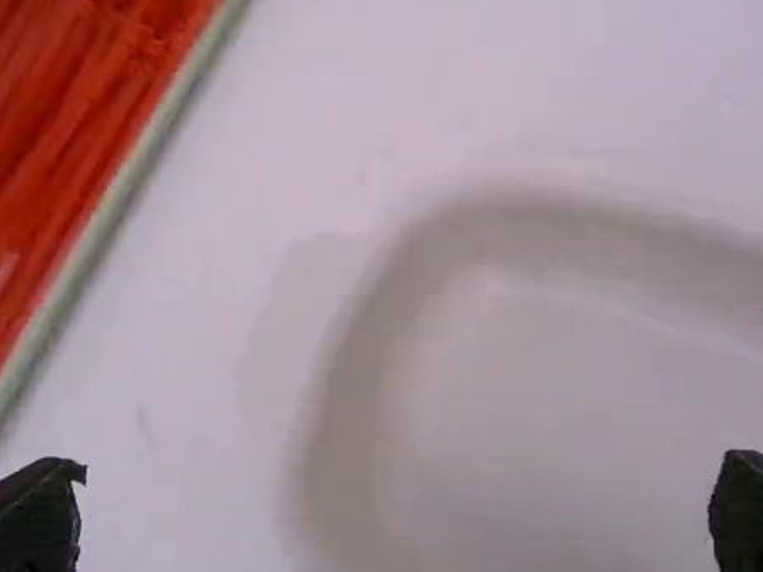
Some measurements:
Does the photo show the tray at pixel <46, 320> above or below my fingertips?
above

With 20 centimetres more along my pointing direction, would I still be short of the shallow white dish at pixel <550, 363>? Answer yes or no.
no

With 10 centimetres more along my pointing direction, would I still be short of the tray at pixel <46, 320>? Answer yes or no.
yes

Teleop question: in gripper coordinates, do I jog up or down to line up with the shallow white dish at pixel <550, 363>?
down

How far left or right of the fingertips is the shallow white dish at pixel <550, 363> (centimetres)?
right: 5.0 centimetres

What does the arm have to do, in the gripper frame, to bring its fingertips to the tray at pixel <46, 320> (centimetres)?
left: 13.8 centimetres; down: 6.6 centimetres; forward: 15.0 centimetres

